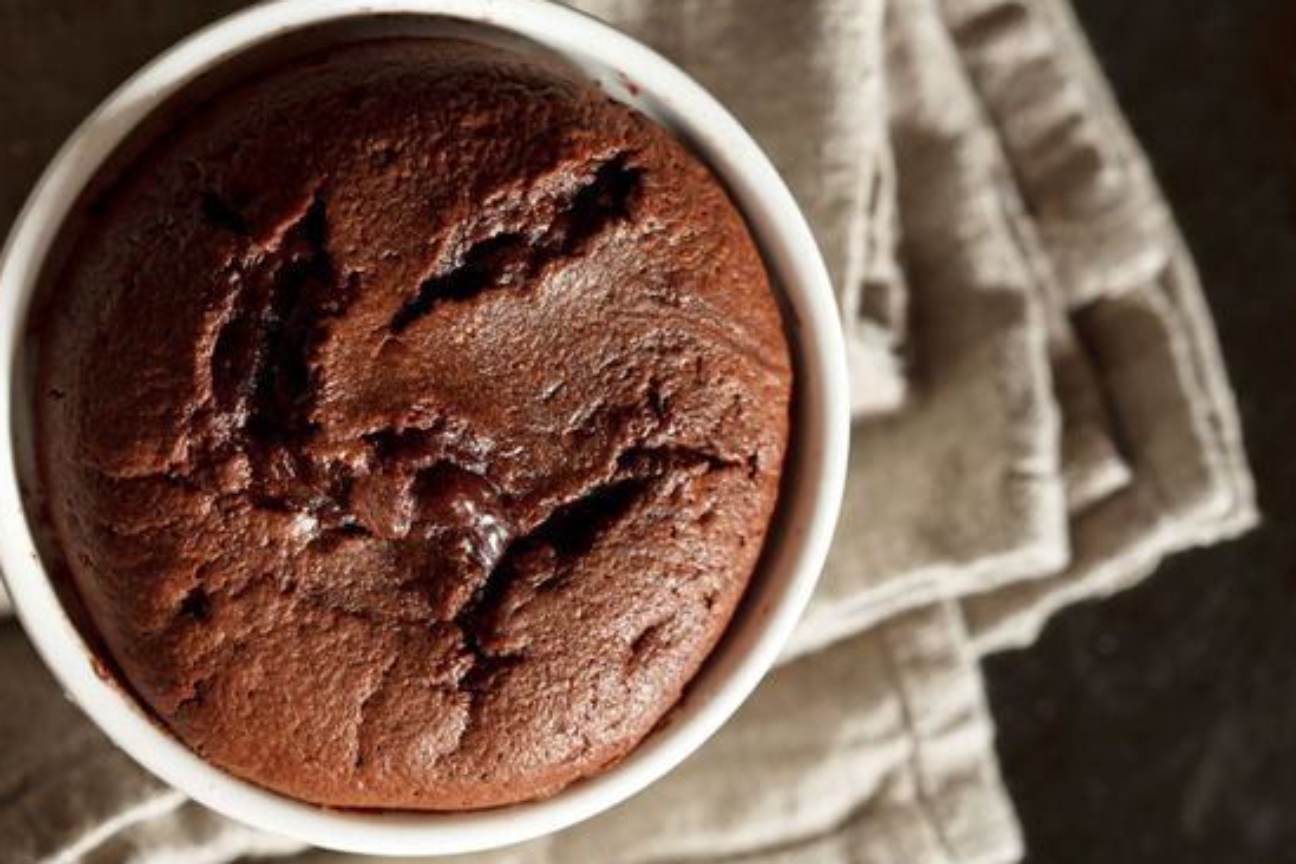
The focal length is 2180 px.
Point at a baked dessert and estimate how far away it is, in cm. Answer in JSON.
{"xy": [409, 428], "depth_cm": 22.7}
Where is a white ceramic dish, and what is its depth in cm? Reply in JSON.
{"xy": [518, 34], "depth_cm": 24.3}
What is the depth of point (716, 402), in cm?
23.4
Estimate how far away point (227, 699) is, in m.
0.238
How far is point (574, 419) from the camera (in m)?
0.230
